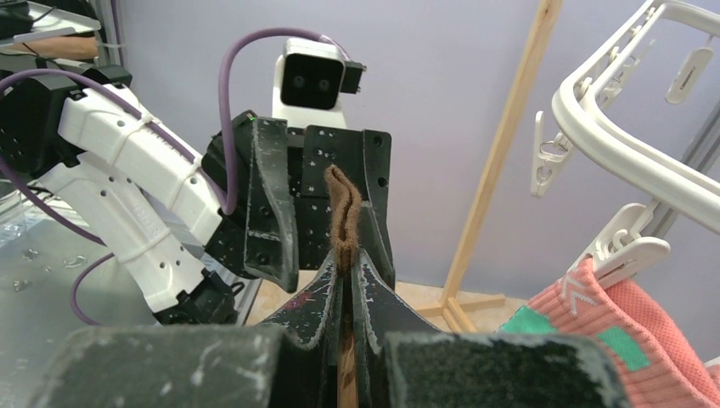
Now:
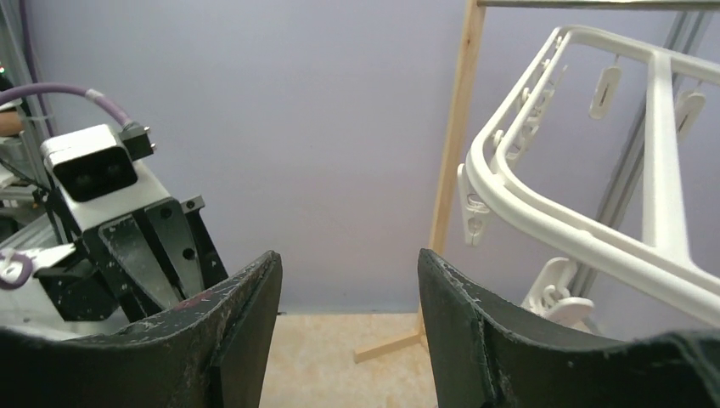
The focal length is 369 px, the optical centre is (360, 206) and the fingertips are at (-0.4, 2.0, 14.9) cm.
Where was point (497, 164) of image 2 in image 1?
[586, 104]
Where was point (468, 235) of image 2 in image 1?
[534, 185]
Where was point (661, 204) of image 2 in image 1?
out of view
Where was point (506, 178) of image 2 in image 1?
[596, 117]
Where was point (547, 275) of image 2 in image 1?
[619, 220]
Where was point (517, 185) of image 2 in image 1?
[607, 124]
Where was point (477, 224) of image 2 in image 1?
[545, 174]
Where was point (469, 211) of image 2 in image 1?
[540, 159]
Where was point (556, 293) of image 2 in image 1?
[627, 238]
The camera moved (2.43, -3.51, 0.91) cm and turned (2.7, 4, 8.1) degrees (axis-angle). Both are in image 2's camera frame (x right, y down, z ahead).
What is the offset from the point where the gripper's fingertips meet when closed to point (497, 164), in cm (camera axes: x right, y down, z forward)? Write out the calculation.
Match in image 1: (586, 104)
Lens distortion: small
Corrected for the turn = (586, 104) rotated by (-2.7, -4, -8.1) degrees = (535, 98)
Shift in y = 98 − 164 = -66 px
Pixels from centre = 98 − 206 = -108 px
Depth = (focal length × move down − pixels from centre × move ahead) / shift = (369 × (-3.51) − (-108) × 0.91) / (-66) = (-1295.19 − (-98.28)) / (-66) = -1196.91 / (-66) = 18.1 cm
Right of the camera = (x − centre x) × depth / focal length = (497 − 360) × 18.1 / 369 = 6.7 cm
Down from the camera = (y − centre y) × depth / focal length = (164 − 206) × 18.1 / 369 = -2.1 cm
Offset = (right, down, depth) − fingertips = (6.7, -2.1, 18.1) − (-0.4, 2.0, 14.9) = (7.1, -4.1, 3.2) cm
Would closing now pinch that exact spot? no
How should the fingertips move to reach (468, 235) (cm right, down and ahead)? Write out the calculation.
Match in image 1: (534, 185)
Lens distortion: small
Corrected for the turn = (534, 185) rotated by (-2.7, -4, -8.1) degrees = (500, 181)
Shift in y = 181 − 235 = -54 px
Pixels from centre = 181 − 206 = -25 px
Depth = (focal length × move down − pixels from centre × move ahead) / shift = (369 × (-3.51) − (-25) × 0.91) / (-54) = (-1295.19 − (-22.75)) / (-54) = -1272.44 / (-54) = 23.6 cm
Right of the camera = (x − centre x) × depth / focal length = (468 − 360) × 23.6 / 369 = 6.9 cm
Down from the camera = (y − centre y) × depth / focal length = (235 − 206) × 23.6 / 369 = 1.9 cm
Offset = (right, down, depth) − fingertips = (6.9, 1.9, 23.6) − (-0.4, 2.0, 14.9) = (7.3, -0.1, 8.7) cm
Would closing now pinch that exact spot? no
